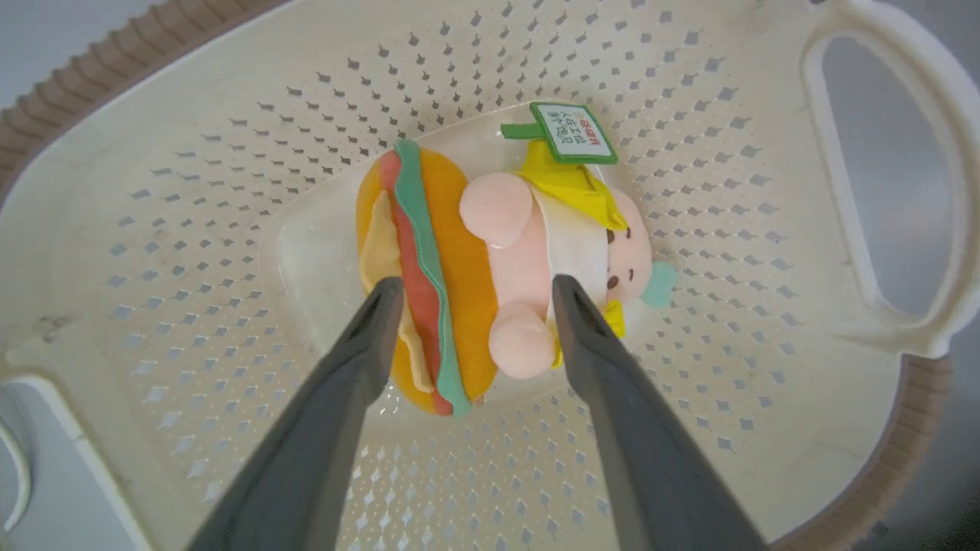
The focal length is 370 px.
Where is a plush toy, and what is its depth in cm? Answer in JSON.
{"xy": [490, 275], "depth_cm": 18.1}
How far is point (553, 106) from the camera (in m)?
0.215
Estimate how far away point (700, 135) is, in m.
0.166
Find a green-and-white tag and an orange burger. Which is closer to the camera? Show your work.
Green-and-white tag: pixel (573, 132), depth ≈ 20.4 cm
Orange burger: pixel (445, 260), depth ≈ 17.4 cm
Comparison: 17.4 < 20.4
Closer to the camera: orange burger
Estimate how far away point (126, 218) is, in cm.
15.4
